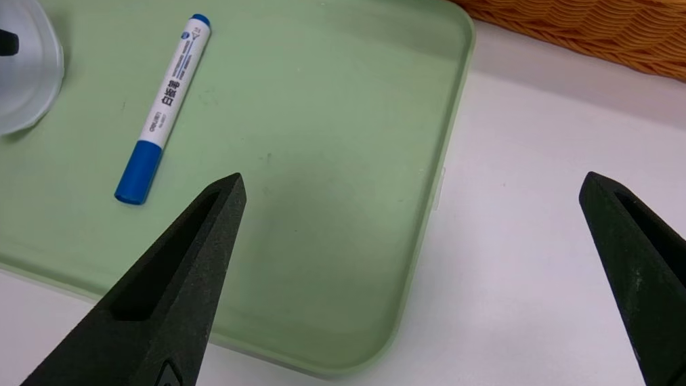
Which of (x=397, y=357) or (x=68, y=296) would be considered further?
(x=68, y=296)

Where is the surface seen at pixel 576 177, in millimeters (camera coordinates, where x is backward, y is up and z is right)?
(-273, 10, 151)

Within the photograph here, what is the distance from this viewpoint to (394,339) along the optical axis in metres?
0.236

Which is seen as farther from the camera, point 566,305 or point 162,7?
point 162,7

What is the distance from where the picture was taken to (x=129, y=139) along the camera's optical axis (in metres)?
0.305

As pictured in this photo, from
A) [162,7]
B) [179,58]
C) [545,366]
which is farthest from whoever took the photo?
[162,7]

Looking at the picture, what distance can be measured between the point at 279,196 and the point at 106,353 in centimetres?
21.2

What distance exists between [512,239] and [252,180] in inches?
6.58

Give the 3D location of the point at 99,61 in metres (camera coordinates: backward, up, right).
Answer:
(-0.335, 0.095, -0.177)

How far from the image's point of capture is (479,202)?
0.271 metres

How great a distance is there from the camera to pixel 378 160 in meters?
0.286

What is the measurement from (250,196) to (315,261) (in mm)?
60

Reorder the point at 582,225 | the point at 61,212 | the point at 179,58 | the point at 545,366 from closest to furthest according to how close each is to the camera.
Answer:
the point at 545,366 → the point at 582,225 → the point at 61,212 → the point at 179,58

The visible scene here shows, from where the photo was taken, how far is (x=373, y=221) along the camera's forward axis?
0.270 meters

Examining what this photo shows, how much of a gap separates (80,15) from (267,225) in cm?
23.6

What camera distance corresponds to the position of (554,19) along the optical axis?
29.5 cm

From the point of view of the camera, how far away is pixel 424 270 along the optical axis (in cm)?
25.6

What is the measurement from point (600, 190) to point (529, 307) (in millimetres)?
164

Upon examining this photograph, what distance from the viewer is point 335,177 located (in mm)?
284

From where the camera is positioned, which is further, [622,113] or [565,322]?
[622,113]

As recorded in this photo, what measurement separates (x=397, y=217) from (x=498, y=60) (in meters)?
0.145

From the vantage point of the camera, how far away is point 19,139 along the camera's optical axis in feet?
1.020

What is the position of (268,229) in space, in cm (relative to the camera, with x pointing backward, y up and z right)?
(-27.2, -2.3, -4.5)
